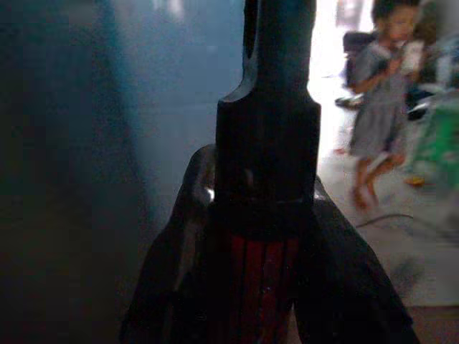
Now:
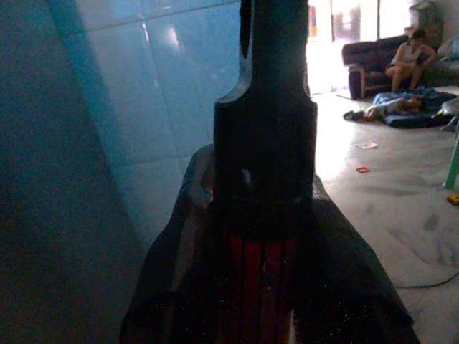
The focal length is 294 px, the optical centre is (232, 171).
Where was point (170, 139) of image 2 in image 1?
[171, 89]
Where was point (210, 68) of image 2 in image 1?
[207, 36]
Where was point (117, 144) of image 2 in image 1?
[130, 88]
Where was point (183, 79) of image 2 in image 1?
[186, 42]
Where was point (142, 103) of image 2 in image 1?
[152, 58]
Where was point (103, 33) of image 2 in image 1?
out of view
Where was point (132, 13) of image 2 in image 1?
out of view
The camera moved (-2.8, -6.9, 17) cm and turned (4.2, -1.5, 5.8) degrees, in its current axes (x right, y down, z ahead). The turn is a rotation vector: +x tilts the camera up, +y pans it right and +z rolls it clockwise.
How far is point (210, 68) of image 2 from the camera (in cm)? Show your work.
Match in image 1: (207, 36)
Lens distortion: small
With the camera's turn undone = (207, 36) rotated by (-4.2, 1.5, -5.8) degrees = (203, 64)
Shift in x = 203 − 210 = -7 px, too small to triangulate
Depth ≈ 46.9 cm
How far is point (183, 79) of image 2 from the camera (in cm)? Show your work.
Match in image 1: (186, 42)
Lens distortion: small
With the camera's turn undone = (186, 42) rotated by (-4.2, 1.5, -5.8) degrees = (184, 72)
Shift in y = 72 − 79 = -7 px, too small to triangulate
Depth ≈ 47.8 cm
